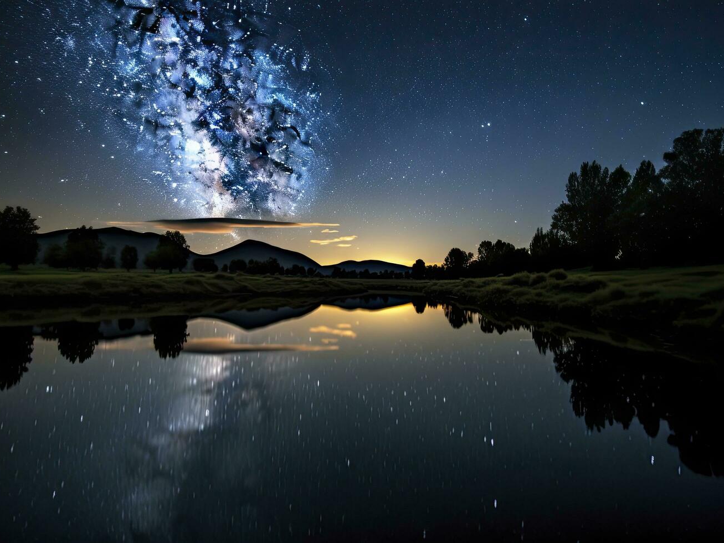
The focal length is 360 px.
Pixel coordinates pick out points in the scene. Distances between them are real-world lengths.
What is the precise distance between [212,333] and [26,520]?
15238 mm

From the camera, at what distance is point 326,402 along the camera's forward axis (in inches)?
334

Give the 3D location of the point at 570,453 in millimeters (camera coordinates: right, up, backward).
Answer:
(3363, -2968, -5989)

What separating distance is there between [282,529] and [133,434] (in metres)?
4.12

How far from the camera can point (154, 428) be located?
6.73m

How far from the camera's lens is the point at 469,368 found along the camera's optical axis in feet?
39.9

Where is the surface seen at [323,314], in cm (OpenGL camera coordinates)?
(-341, -388, -3125)

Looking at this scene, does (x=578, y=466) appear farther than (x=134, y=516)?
Yes

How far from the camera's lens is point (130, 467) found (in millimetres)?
5287

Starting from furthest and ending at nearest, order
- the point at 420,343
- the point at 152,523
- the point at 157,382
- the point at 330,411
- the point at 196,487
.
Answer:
the point at 420,343 → the point at 157,382 → the point at 330,411 → the point at 196,487 → the point at 152,523

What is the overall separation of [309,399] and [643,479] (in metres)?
6.23

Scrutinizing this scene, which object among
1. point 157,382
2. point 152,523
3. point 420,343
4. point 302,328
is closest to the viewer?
point 152,523

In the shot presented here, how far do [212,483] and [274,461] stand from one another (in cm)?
98

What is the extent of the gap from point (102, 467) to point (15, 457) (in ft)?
5.33

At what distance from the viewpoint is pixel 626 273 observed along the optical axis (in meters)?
39.3

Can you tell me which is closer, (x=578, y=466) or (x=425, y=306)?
(x=578, y=466)

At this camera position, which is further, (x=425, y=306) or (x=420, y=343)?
(x=425, y=306)

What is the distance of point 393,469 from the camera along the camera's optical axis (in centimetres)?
543

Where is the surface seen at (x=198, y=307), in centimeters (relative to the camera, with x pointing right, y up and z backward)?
(-1634, -364, -3500)

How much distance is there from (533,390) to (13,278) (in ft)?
173

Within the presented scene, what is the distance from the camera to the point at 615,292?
2341cm

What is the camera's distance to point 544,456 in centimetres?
590

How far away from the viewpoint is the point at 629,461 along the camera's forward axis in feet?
18.7
